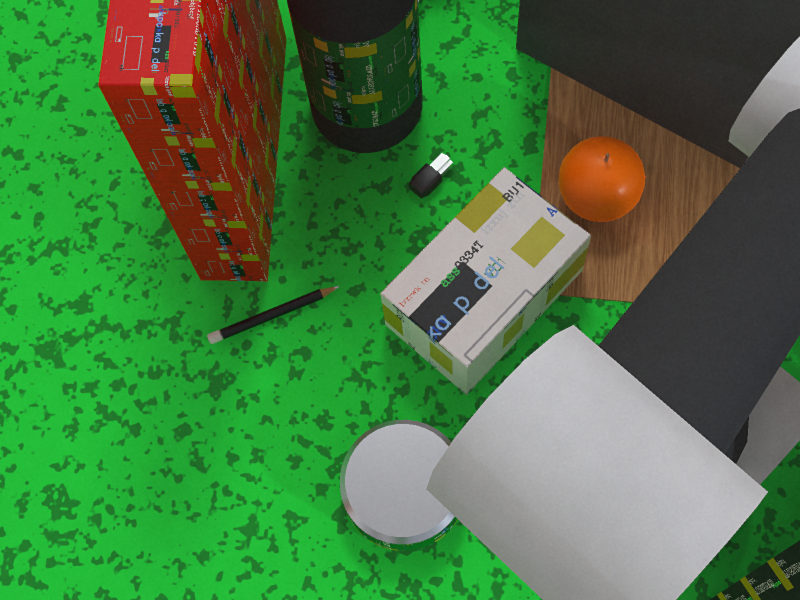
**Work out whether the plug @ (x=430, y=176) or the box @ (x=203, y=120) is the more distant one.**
plug

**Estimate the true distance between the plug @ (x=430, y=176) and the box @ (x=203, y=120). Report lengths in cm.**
27.4

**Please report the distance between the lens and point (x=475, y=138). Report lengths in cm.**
95.5

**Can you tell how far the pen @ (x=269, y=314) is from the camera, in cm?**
90.3

